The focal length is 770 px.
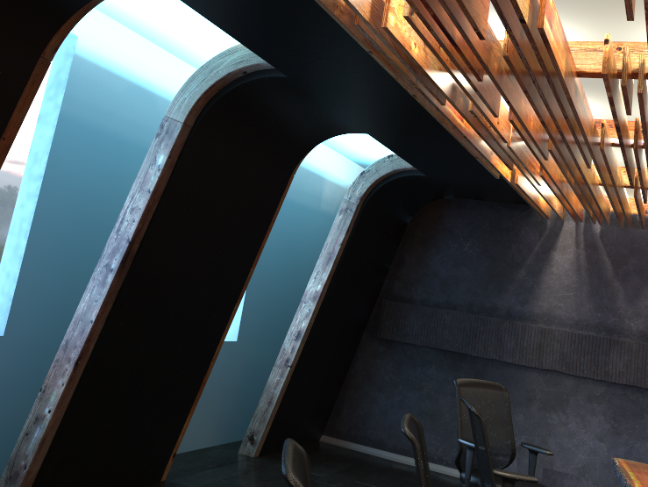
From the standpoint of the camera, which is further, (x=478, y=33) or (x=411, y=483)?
(x=411, y=483)

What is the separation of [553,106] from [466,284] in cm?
499

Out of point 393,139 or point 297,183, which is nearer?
point 393,139

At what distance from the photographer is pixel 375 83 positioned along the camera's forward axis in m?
4.80

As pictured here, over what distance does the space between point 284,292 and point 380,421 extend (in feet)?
6.06

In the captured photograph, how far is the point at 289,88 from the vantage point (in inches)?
207

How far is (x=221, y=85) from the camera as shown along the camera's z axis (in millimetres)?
5130

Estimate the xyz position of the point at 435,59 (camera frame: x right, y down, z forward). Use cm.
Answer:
(61, -100, 411)

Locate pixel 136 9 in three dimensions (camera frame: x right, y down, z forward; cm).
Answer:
(-144, -178, 568)

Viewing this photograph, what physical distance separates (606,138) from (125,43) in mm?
3829

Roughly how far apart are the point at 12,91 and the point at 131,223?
5.02ft

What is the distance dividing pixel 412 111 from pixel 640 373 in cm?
465

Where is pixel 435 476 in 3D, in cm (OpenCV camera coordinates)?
(119, 246, 888)

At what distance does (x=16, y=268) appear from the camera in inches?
221

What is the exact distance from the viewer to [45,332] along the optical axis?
5.94m

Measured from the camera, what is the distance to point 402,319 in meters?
9.50

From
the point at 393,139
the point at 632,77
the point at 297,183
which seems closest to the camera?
the point at 632,77

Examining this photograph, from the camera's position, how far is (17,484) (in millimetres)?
5257

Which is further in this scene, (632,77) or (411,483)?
(411,483)

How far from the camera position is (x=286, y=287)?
9.51 metres

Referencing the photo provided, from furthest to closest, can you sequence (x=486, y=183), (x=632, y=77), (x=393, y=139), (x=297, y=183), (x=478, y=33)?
(x=297, y=183) → (x=486, y=183) → (x=393, y=139) → (x=632, y=77) → (x=478, y=33)

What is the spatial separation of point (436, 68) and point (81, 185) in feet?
10.5

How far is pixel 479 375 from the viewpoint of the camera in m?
9.10
